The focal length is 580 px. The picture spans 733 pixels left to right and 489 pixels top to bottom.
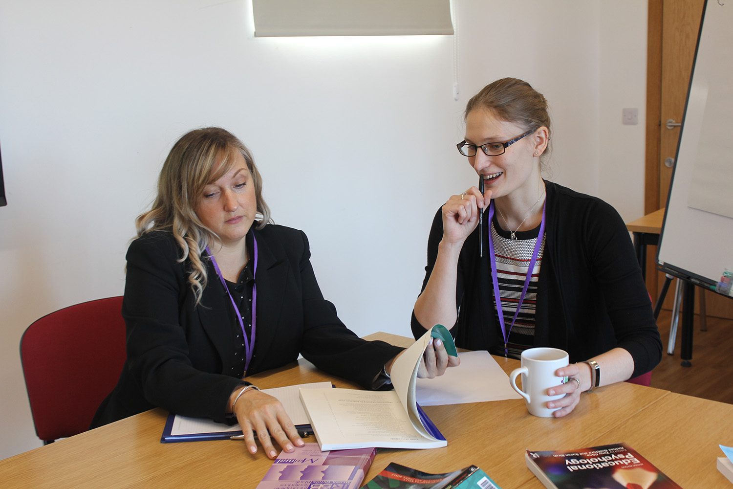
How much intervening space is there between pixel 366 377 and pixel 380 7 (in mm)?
2187

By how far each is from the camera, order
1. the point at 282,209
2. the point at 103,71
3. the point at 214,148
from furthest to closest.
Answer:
the point at 282,209
the point at 103,71
the point at 214,148

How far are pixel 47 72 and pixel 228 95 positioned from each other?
71 centimetres

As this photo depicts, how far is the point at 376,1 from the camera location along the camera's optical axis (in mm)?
2879

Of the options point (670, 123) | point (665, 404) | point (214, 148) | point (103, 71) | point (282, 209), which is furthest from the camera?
point (670, 123)

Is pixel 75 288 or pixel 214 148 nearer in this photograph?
pixel 214 148

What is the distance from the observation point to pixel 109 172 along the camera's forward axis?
2230 millimetres

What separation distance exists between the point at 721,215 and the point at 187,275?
1.44 m

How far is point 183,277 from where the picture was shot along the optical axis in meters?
1.45

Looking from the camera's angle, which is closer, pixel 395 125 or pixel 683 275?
pixel 683 275

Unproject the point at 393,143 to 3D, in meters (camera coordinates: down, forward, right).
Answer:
(-0.54, 3.09, 0.14)

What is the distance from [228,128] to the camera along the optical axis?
254cm

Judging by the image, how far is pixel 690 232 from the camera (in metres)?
1.77

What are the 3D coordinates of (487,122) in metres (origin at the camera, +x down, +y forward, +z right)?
(-0.33, 1.57, 0.33)

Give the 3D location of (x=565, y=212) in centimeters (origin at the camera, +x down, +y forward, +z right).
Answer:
(-9, 158, 54)

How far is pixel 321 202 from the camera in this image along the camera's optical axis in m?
2.87

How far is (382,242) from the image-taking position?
3.13m

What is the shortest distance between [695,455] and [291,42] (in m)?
2.35

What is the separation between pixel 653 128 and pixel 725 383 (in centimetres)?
184

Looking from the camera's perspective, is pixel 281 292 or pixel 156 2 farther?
pixel 156 2

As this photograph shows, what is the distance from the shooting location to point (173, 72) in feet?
7.72

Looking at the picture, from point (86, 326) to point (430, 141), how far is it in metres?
2.12

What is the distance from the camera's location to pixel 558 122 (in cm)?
403
